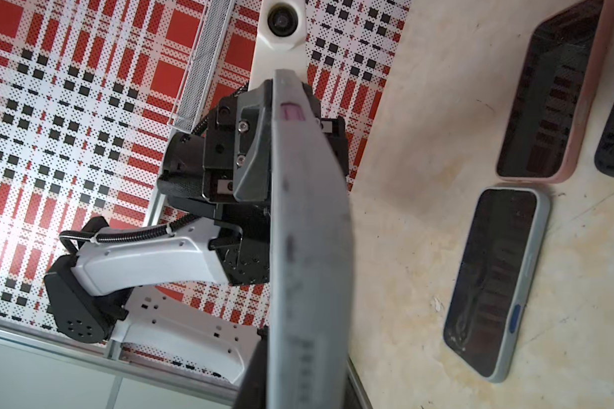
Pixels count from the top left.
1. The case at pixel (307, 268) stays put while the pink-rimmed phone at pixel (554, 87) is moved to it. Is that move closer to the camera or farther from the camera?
closer
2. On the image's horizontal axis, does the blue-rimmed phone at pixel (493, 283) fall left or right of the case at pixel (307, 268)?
right
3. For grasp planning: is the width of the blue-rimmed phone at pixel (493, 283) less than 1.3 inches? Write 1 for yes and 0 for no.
0
